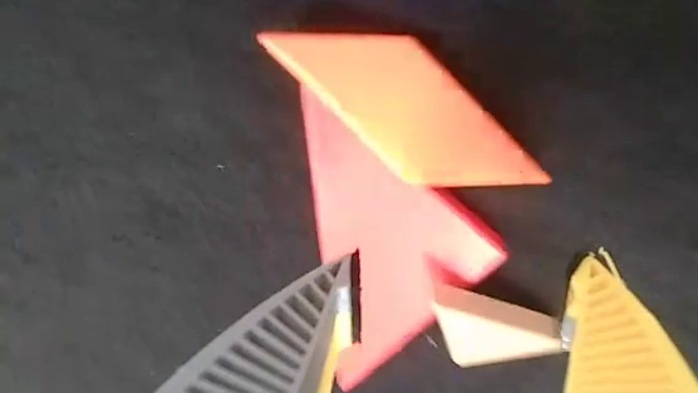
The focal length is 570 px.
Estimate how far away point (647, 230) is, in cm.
14.5
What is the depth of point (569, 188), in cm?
14.3
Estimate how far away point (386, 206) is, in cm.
15.1
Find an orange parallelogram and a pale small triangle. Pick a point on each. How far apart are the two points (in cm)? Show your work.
Orange parallelogram: at (402, 109), depth: about 12.9 cm
Pale small triangle: at (496, 329), depth: about 15.1 cm
Offset across the image: about 6.1 cm
Depth offset = 15.1 - 12.9 = 2.2 cm
Distance = sqrt(offset across the image^2 + depth offset^2) = sqrt(6.1^2 + 2.2^2) = 6.5 cm
